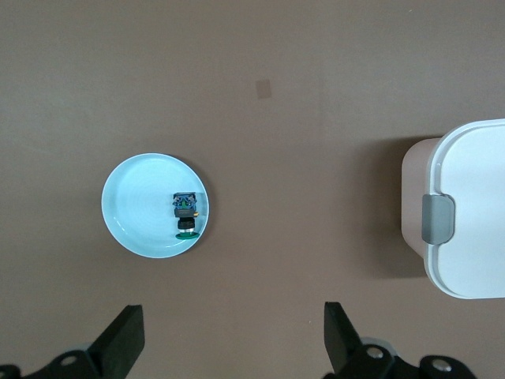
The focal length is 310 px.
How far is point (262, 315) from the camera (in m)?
0.57
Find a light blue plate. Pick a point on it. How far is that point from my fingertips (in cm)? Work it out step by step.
Where the fingertips would meet: at (235, 308), depth ≈ 16.4 cm
Light blue plate: at (140, 187), depth ≈ 53.0 cm
Forward = object depth - fingertip depth = 53.0 - 16.4 = 36.6 cm
Right of the fingertips ≈ -18.8 cm
Down from the fingertips ≈ -7.1 cm
Total distance = √(forward² + right² + down²) = √(36.6² + (-18.8)² + (-7.1)²) = 41.8 cm
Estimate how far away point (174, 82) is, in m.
0.50
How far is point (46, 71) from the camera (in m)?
0.50
